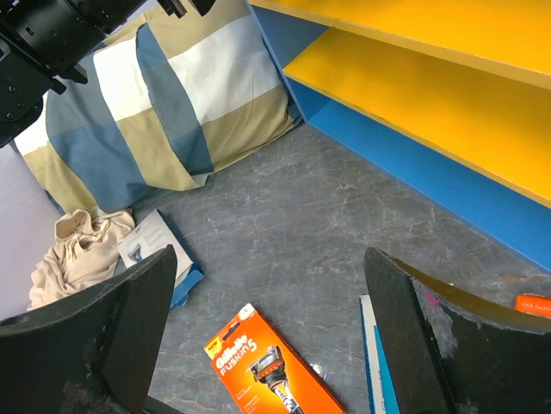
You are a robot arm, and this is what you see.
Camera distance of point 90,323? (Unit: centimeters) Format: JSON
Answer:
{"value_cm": 8.0}
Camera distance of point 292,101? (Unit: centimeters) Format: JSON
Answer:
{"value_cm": 68.5}
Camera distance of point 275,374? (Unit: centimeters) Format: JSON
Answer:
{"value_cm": 44.4}
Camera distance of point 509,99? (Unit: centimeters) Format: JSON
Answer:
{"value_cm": 37.3}
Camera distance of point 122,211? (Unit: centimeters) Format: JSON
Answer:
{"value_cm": 76.5}
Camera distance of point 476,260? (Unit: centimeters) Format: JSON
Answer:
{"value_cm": 43.4}
